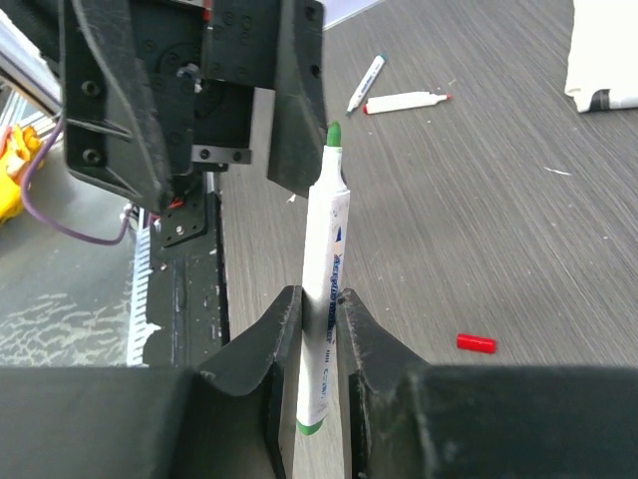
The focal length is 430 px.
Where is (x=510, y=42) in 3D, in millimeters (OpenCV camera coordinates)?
(238, -244, 529)

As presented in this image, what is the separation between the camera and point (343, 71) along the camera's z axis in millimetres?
629

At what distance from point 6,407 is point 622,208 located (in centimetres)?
45.2

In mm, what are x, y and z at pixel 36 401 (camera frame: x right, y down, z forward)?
(-21, 12, 33)

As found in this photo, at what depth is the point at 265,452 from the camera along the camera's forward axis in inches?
2.49

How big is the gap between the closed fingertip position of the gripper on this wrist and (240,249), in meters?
0.39

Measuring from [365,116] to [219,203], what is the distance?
227mm

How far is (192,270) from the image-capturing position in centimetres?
53.8

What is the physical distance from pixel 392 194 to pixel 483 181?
0.318 ft

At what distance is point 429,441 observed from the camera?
0.104ft

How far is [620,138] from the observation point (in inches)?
16.07

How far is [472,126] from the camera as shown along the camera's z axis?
1.596 feet

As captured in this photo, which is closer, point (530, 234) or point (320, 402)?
point (320, 402)

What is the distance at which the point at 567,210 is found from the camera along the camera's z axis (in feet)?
1.29

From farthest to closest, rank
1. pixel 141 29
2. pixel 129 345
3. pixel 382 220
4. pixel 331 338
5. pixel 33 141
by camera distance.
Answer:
pixel 33 141 → pixel 129 345 → pixel 382 220 → pixel 141 29 → pixel 331 338

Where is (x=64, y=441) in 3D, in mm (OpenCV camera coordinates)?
(-18, 14, 31)

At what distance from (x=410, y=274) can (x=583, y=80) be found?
0.27 metres

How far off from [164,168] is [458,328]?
0.992 feet

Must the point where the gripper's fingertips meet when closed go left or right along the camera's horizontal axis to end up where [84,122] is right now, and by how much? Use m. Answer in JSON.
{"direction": "left", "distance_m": 0.102}

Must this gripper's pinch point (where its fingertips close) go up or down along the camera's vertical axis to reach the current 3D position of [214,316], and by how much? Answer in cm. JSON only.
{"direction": "down", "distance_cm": 6.7}

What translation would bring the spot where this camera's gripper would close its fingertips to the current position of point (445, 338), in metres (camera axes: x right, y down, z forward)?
(0.112, 0.068, 0.228)

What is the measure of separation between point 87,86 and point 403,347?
0.18 meters

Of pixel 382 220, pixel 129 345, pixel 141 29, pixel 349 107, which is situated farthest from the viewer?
pixel 349 107

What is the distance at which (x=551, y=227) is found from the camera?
39.1cm

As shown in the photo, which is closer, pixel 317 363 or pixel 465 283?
pixel 317 363

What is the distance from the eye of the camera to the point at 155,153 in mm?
157

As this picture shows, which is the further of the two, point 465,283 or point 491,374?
point 465,283
